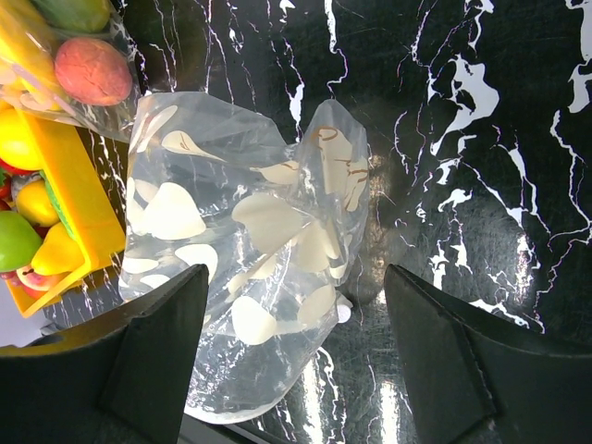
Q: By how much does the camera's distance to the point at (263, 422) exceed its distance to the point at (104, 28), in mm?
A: 56 millimetres farther.
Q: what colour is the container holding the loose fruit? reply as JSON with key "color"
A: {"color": "yellow"}
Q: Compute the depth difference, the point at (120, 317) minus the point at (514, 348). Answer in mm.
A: It's 26 millimetres deeper.
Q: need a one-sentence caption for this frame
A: A gripper hovers over a crumpled spotted plastic bag on a black marbled surface, with fruit off to the left.
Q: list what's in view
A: A clear plastic bag with pale spots, a container of fruit, another clear bag with fruit in it, and two dark gripper fingers over a marbled surface.
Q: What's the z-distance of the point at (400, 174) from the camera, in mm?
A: About 248 millimetres.
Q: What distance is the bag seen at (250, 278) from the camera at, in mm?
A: It's roughly 175 millimetres from the lens.
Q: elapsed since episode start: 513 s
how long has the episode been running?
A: It has been running for 513 s.
